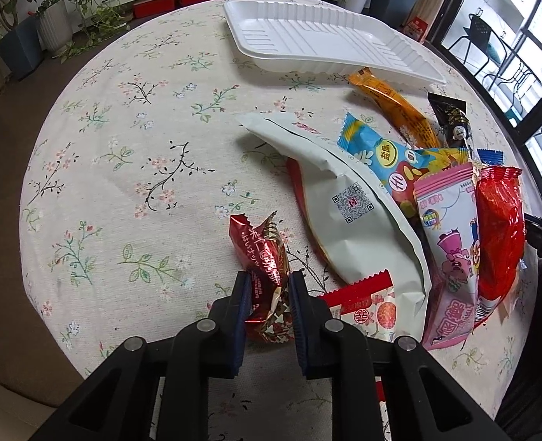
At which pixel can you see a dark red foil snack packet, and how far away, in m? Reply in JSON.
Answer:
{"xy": [257, 250], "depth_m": 0.110}

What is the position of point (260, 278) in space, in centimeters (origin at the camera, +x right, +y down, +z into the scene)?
(-0.5, 2.7, 10.9)

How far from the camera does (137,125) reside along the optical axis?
7.01 inches

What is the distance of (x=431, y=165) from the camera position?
0.141 meters

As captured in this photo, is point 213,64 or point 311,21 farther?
point 311,21

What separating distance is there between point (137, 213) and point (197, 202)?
0.044 meters

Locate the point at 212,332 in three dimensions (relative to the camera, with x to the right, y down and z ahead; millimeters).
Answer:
(-19, 37, 71)

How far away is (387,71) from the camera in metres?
0.219

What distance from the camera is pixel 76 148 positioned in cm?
16.2

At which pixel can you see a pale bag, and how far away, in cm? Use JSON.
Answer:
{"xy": [355, 211], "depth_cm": 12.6}

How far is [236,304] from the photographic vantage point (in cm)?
8.8

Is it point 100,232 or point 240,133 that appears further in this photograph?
point 240,133

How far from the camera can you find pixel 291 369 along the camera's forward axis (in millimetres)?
122

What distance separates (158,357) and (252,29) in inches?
15.13

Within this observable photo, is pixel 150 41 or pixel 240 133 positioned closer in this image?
pixel 240 133

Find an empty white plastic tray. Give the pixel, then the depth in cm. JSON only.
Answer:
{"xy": [316, 36], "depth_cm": 28.4}

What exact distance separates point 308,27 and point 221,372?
1.436 ft

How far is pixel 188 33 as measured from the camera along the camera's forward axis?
258mm

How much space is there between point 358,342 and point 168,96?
0.241 m

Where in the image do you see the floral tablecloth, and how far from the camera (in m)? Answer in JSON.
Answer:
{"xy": [141, 144], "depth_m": 0.170}

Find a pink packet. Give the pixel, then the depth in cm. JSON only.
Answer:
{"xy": [452, 250], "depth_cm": 10.8}

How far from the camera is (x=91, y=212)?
5.60 inches
